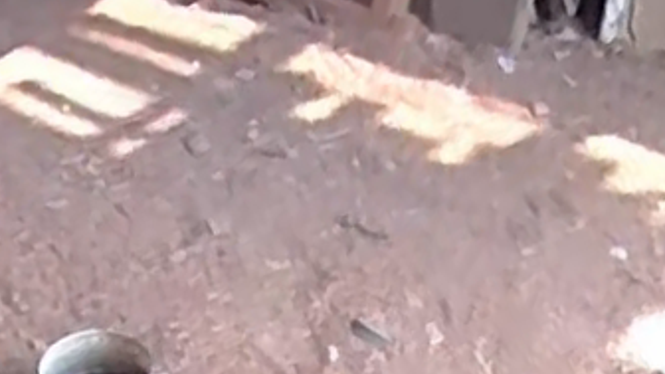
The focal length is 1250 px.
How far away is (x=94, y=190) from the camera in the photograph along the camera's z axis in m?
2.578

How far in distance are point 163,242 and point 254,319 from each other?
0.395 m

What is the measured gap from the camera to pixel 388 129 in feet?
8.901

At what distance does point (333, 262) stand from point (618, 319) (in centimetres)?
52.1

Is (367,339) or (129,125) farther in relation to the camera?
(129,125)

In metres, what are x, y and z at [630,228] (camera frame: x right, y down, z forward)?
(0.544, 0.078, 2.376)

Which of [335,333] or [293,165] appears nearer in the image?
[335,333]

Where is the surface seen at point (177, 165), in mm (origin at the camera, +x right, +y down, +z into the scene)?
(-324, -46, 2614)

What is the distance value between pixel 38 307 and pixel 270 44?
1.018m

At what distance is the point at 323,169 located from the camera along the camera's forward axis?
8.606ft

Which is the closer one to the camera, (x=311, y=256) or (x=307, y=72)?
(x=311, y=256)

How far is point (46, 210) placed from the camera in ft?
8.258

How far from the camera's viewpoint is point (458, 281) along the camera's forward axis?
226.4 cm

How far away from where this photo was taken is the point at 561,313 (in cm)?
219.3

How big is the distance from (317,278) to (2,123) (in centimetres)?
91.3

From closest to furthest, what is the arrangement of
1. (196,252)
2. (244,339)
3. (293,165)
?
(244,339), (196,252), (293,165)

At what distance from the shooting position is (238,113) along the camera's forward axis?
278.2 cm

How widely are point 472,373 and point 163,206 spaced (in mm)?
806

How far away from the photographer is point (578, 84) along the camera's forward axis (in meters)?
2.830

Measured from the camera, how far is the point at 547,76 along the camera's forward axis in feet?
9.389

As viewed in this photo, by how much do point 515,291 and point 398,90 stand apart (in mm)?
702

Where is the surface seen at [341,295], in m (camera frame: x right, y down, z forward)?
(0.016, 0.196, 2.266)

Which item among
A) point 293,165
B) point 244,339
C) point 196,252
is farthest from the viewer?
point 293,165
